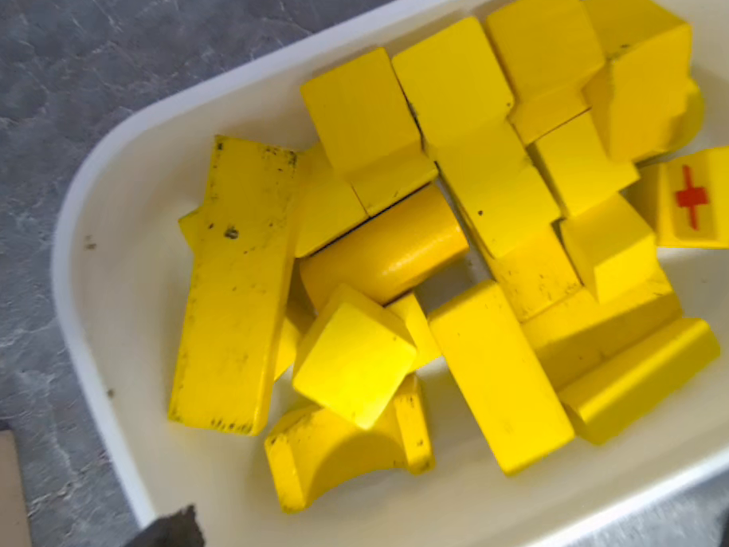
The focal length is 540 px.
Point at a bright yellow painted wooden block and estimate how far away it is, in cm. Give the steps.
Location: (241, 276)
Opposite edges: (191, 279), (286, 294)
Apparent size = √((286 - 191)² + (294 - 279)²) = 96 px
Real size ≈ 3.2 cm
Distance = focal length × real size / apparent size = 540 × 3.2 / 96 = 18.0 cm
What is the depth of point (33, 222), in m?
0.221
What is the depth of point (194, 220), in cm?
19.1
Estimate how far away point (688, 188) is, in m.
0.189
